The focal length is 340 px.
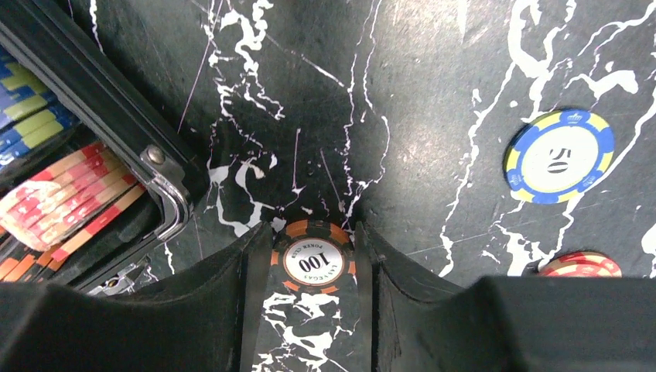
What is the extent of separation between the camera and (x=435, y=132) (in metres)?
0.129

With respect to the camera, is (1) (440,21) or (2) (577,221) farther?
(2) (577,221)

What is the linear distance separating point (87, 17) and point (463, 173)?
0.489 ft

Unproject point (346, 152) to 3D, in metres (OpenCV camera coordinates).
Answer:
(0.007, -0.015, 0.134)

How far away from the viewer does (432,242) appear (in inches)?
6.06

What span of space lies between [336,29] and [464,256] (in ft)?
0.375

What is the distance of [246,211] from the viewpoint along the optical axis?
14.8 cm

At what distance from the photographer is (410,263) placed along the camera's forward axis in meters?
0.095

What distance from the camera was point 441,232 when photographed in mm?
151

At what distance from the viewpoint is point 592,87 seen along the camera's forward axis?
11.9cm

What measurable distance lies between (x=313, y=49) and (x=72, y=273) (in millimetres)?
112

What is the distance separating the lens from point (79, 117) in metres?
0.093

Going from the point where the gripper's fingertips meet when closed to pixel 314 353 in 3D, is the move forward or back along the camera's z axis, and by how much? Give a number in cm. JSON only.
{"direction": "forward", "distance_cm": 4.5}

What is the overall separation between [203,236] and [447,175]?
0.112m

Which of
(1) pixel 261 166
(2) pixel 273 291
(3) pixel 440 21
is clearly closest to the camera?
(3) pixel 440 21

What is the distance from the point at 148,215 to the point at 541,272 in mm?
169

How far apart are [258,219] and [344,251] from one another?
1.61 inches

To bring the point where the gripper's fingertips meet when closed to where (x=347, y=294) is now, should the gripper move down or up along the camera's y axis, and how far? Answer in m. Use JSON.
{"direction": "down", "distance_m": 0.036}

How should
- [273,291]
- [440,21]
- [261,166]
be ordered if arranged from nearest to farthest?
[440,21] → [261,166] → [273,291]

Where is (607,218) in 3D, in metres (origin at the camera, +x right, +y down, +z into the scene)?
(0.122, 0.013, 0.145)

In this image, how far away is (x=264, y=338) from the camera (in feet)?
0.619

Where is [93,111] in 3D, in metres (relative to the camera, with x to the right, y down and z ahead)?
(-0.066, -0.022, 0.093)

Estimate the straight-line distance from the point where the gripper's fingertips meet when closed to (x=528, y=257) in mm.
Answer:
103

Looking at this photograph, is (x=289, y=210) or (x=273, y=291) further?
(x=273, y=291)

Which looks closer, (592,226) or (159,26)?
(159,26)

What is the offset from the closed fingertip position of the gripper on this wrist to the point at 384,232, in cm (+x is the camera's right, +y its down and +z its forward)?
(3.3, 0.2, 0.3)

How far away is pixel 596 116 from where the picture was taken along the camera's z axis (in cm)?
12.1
